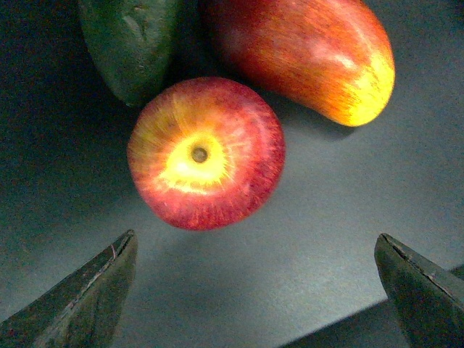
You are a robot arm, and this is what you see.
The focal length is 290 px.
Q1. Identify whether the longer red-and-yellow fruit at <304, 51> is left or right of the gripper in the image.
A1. My answer: right.

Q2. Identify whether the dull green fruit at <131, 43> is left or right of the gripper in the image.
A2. My answer: left.

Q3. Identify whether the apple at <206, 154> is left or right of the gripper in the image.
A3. My answer: left.

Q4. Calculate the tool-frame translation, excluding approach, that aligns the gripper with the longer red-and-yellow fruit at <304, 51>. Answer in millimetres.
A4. The gripper should go 28 millimetres right and 53 millimetres up.

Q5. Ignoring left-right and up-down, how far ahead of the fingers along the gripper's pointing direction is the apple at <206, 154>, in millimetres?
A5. Around 42 millimetres forward.

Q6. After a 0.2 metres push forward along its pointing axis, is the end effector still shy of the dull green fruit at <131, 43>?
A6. no

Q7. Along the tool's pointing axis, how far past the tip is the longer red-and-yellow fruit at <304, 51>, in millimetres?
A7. About 80 millimetres along the axis.

